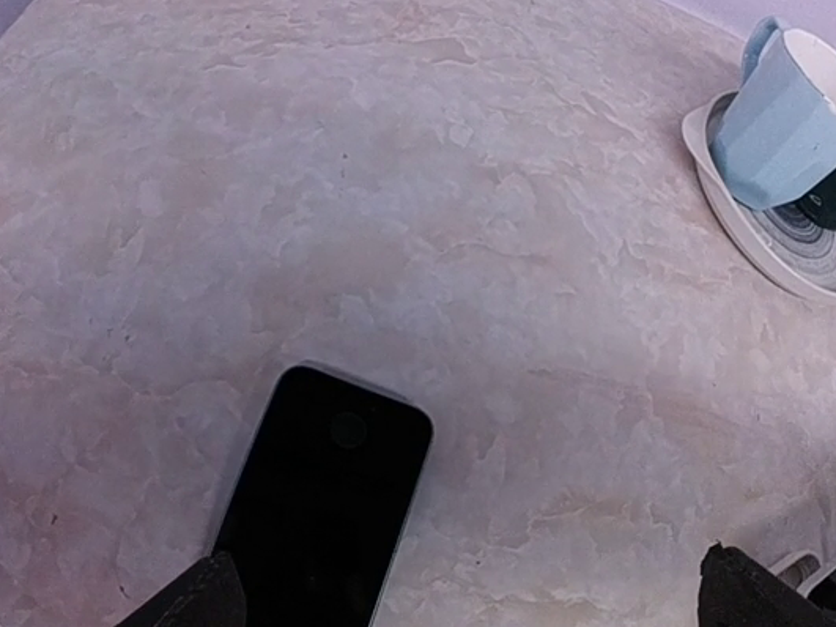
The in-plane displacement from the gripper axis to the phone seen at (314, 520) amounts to 2.4 inches to the left and 3.2 inches down.
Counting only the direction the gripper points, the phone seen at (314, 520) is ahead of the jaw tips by 3.6 inches.
